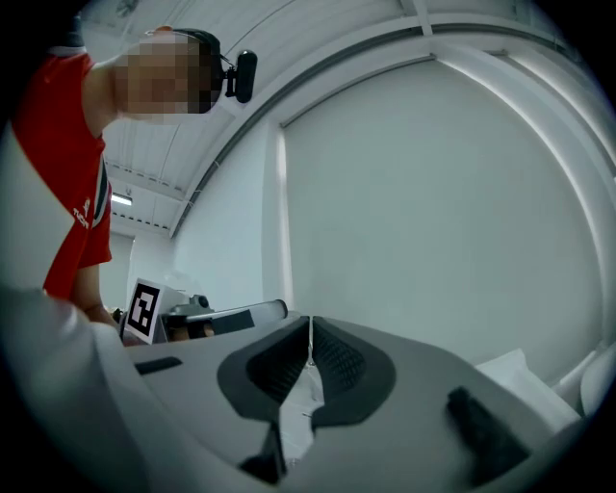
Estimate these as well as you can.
[request] If you measured straight from the spot at (380, 313) to the spot at (214, 231) with a ruler, what would you get? In m, please.
[reply] About 1.203 m apart.
[request] How far back from the lens is the spot at (214, 231)? In m, please.
[reply] The depth is 1.020 m.
[request] how far between the spot at (209, 140) and the spot at (194, 164)
In m, please.
[reply] Around 0.489 m, point to point.
[request] what depth is the spot at (209, 140) at
In m, please.
[reply] Approximately 1.288 m.
[request] Next, the distance between the spot at (419, 297) and the spot at (376, 301). In m, please.
[reply] The distance is about 0.144 m.
[request] Give me the depth of the spot at (376, 301). In m, please.
[reply] Close to 0.466 m.
[request] Say the depth of the spot at (194, 164). In m, please.
[reply] About 1.540 m.
